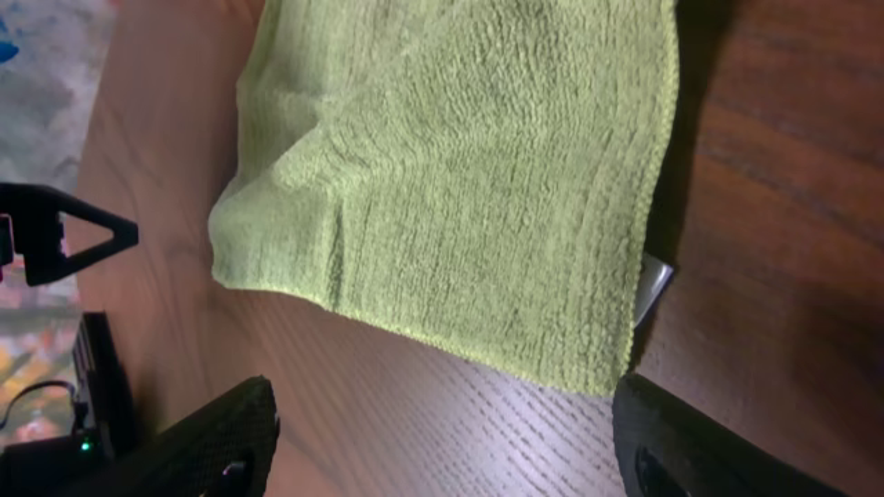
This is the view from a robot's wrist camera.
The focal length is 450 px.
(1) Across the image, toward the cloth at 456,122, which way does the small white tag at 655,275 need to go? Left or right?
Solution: left
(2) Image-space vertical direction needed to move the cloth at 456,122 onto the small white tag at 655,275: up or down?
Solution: down
